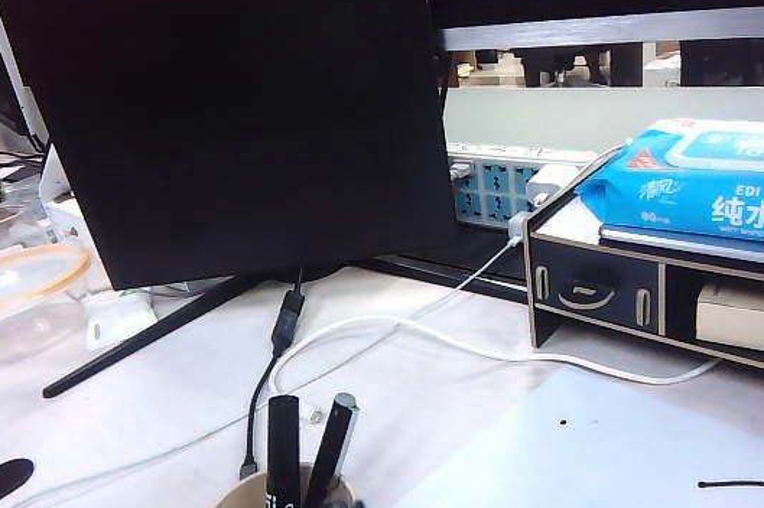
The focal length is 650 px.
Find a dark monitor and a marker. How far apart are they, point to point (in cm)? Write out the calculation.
Dark monitor: at (226, 65), depth ≈ 57.1 cm
Marker: at (325, 472), depth ≈ 31.9 cm
Difference across the image ≈ 29.5 cm
Depth difference = 57.1 - 31.9 = 25.2 cm
Straight-line distance = √(difference across the image² + depth difference²) = √(29.5² + 25.2²) = 38.8 cm
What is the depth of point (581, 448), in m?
0.447
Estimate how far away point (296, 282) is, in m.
0.687
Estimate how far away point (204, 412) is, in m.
0.547
